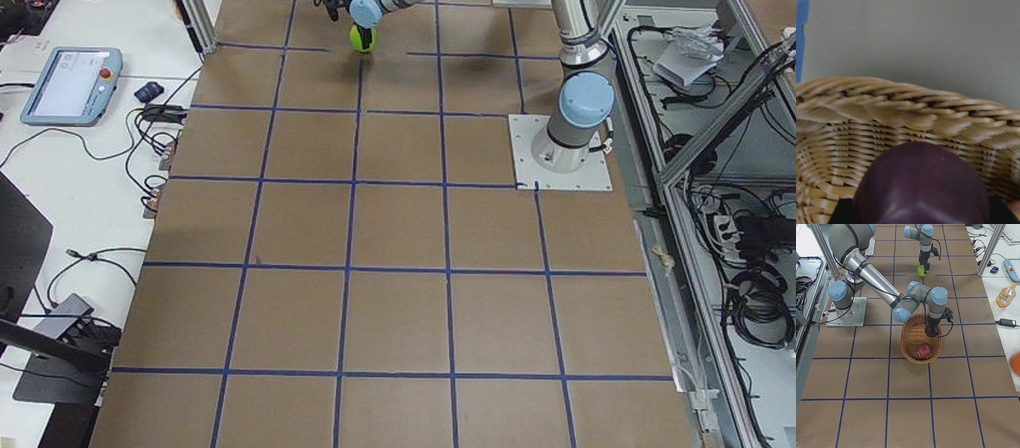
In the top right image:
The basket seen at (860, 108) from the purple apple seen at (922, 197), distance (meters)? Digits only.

0.085

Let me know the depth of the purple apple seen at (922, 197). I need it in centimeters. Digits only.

11.5

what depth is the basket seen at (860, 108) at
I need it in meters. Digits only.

0.178

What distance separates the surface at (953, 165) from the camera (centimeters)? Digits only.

13.2

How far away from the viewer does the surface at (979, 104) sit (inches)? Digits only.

6.3

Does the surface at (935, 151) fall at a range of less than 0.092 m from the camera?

no

